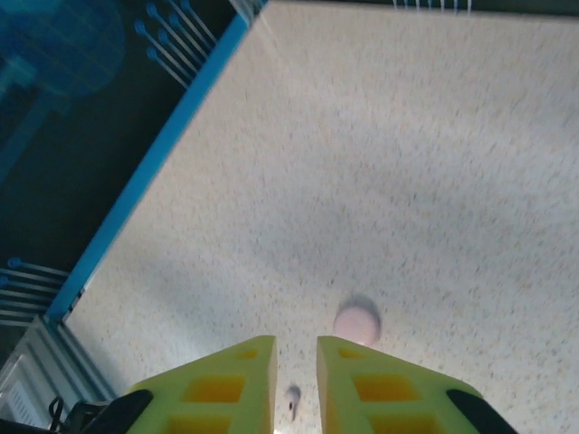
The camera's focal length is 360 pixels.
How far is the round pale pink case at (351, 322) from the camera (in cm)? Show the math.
True size ≈ 4.9 cm
Edge pixels: (335, 317), (379, 331)
Size in pixels = √((379 − 335)² + (331 − 317)²) = 46 px
Distance from the camera = focal length × true size ÷ size in pixels = 360 × 4.9 ÷ 46 = 38.3 cm
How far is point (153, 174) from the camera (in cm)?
65.9
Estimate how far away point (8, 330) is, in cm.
62.7
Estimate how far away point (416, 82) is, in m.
0.47
